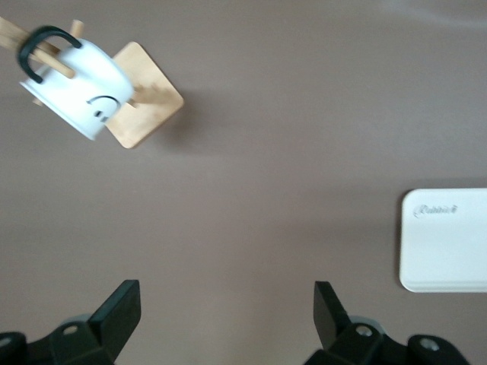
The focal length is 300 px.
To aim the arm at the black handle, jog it 198 mm left and 208 mm up.
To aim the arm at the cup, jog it 170 mm left and 145 mm up.
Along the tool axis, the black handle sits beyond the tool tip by 157 mm.
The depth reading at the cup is 331 mm.
